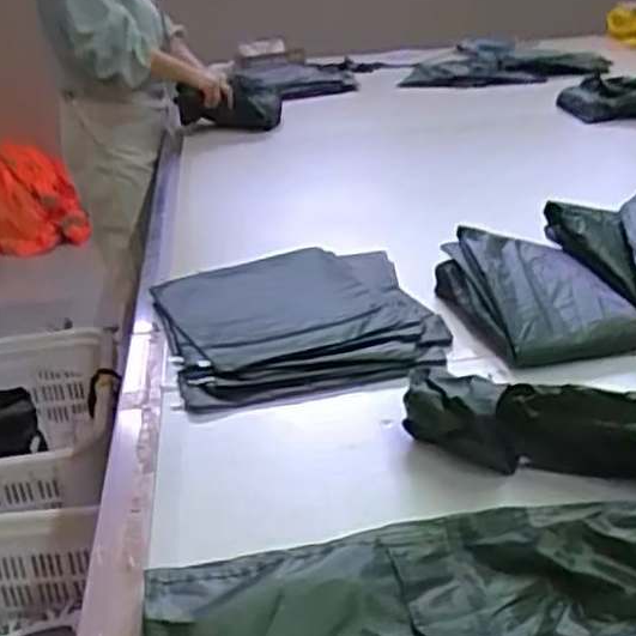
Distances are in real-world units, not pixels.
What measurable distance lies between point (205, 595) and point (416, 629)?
0.516ft

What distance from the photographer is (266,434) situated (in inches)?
35.23

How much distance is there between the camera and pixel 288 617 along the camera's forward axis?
61.6cm

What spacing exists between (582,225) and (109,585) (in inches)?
32.69

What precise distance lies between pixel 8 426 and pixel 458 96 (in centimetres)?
142.5

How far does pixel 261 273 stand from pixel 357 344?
26.7 centimetres

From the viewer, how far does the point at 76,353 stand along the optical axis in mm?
2022

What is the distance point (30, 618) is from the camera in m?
1.445

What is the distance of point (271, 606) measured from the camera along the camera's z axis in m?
0.619

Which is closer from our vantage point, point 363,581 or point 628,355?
point 363,581

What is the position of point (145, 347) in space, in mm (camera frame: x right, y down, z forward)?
(-217, 38, 1077)

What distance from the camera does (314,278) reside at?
1.210 meters

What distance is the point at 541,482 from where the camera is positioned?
78.7 cm

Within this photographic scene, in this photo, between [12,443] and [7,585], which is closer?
[7,585]

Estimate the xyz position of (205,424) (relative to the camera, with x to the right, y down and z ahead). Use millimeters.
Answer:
(-120, 114, 913)

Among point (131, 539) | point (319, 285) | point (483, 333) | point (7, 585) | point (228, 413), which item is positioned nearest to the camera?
point (131, 539)

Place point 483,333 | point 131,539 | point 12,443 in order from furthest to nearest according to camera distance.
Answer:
1. point 12,443
2. point 483,333
3. point 131,539

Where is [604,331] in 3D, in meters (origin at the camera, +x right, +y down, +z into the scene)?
(0.328, 0.015, 0.991)

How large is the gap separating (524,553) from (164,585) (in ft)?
0.913

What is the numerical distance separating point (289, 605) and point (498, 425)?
0.909 ft

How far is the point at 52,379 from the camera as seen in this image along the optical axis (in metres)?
2.104

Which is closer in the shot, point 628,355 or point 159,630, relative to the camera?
point 159,630

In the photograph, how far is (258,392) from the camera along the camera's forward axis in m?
0.946
